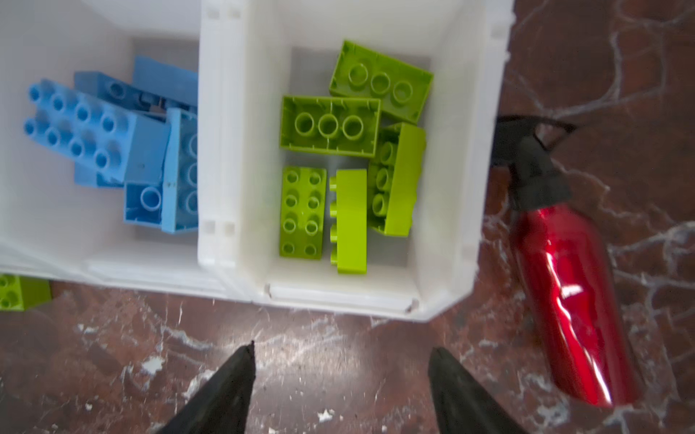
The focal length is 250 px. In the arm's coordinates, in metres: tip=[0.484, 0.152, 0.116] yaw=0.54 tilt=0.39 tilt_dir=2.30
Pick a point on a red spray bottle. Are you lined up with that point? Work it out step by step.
Red spray bottle: pixel (561, 256)
Going straight down, the gripper lands at: (342, 296)
Gap right in the image ≈ 0.132 m
Gap up in the image ≈ 0.025 m
Image right, in the arm's axes = (cos(yaw), sin(yaw)) = (cos(0.54), sin(0.54)) = (0.858, 0.514)
Image up, in the arm's axes = (-sin(yaw), cos(yaw)) = (-0.514, 0.858)
Move = gap right · image right + gap up · image up = 0.132 · (0.858, 0.514) + 0.025 · (-0.514, 0.858) = (0.100, 0.089) m
Target = tip + move = (0.484, 0.152) + (0.100, 0.089) = (0.584, 0.241) m
Distance to move = √(0.100² + 0.089²) = 0.134 m
Lined up (within 0.02 m)? 0.134 ≥ 0.02, so no
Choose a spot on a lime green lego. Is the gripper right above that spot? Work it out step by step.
Lime green lego: pixel (370, 74)
Going straight down, the gripper lands at: (342, 296)
Gap right in the image ≈ 0.017 m
Gap up in the image ≈ 0.135 m
Image right, in the arm's axes = (cos(yaw), sin(yaw)) = (cos(0.54), sin(0.54)) = (0.858, 0.514)
Image up, in the arm's axes = (-sin(yaw), cos(yaw)) = (-0.514, 0.858)
Move = gap right · image right + gap up · image up = 0.017 · (0.858, 0.514) + 0.135 · (-0.514, 0.858) = (-0.055, 0.125) m
Target = tip + move = (0.484, 0.152) + (-0.055, 0.125) = (0.429, 0.277) m
Distance to move = √((-0.055)² + 0.125²) = 0.137 m
Lined up (within 0.02 m)? 0.137 ≥ 0.02, so no
